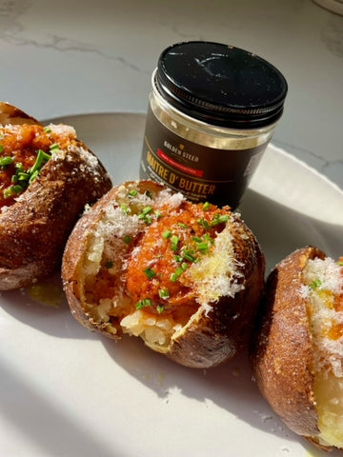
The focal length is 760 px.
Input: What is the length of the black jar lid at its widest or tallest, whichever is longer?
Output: 68 millimetres
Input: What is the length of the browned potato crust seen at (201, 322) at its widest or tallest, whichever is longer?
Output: 96 millimetres
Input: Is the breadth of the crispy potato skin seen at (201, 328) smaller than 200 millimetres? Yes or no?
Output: yes
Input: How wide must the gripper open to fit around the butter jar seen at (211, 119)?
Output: 66 millimetres
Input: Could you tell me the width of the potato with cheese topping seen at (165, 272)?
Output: 95 millimetres
